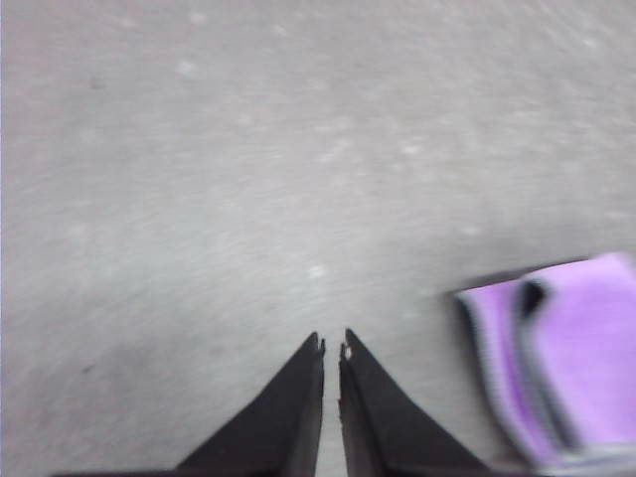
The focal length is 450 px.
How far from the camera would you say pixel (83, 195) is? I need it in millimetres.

Maybe 338 millimetres.

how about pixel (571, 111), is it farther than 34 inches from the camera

no

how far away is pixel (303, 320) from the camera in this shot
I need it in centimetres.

It's 30.2 centimetres away.

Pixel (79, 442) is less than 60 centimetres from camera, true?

yes

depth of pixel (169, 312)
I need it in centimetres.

Roughly 29.7 centimetres.

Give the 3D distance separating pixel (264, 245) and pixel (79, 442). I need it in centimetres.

Around 16.2 centimetres, point to point.

